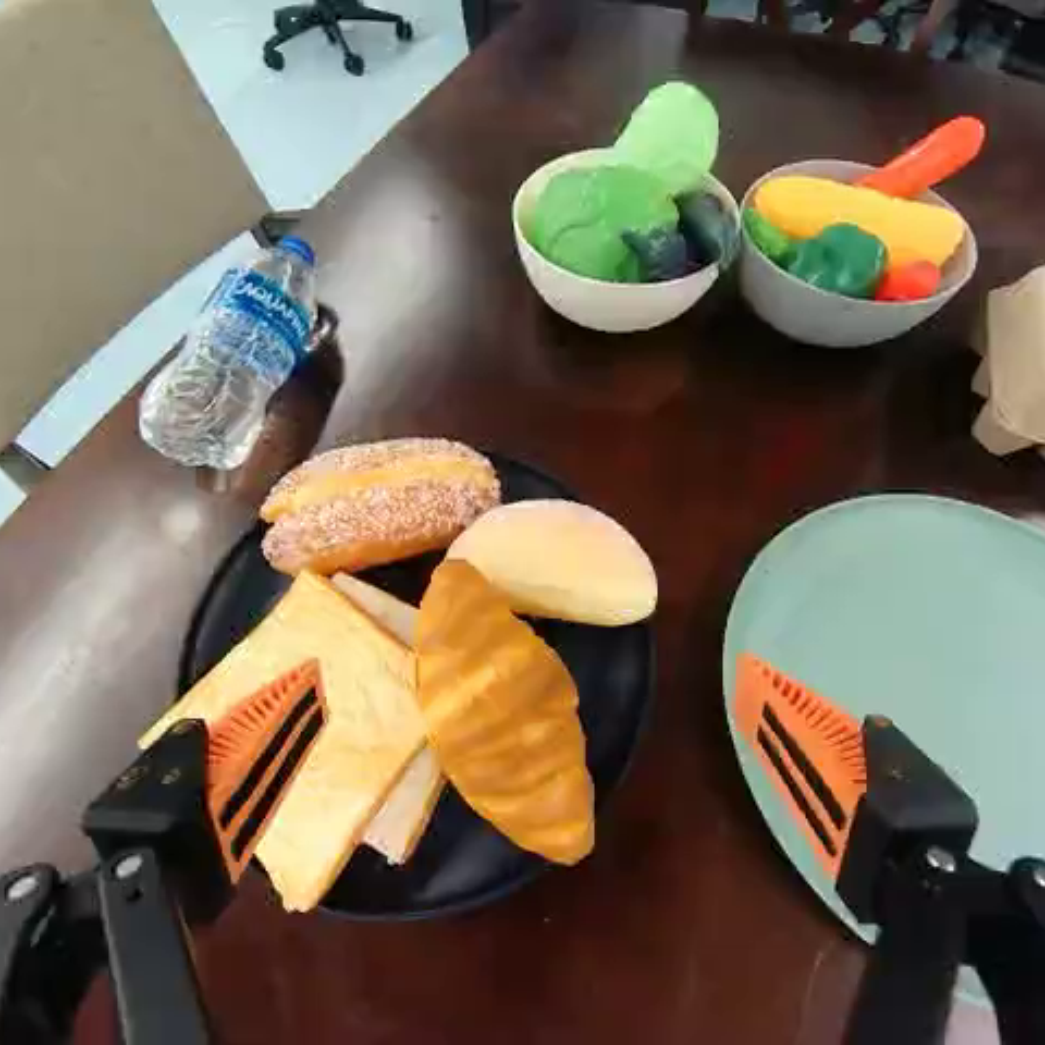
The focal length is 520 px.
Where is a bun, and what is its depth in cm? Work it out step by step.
Pixel: (567, 560)
Opposite edges: (452, 546), (653, 572)
Apparent size = √((653 - 452)² + (572 - 546)²) = 203 px
Real size ≈ 10.8 cm
Depth = focal length · real size / apparent size = 520 · 10.8 / 203 = 27.7 cm
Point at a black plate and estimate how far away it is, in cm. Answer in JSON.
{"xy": [615, 669], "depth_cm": 28.5}
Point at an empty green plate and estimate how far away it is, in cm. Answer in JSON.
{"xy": [1002, 673], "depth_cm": 28.4}
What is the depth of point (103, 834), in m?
0.100
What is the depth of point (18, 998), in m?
0.083
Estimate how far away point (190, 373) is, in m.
0.320
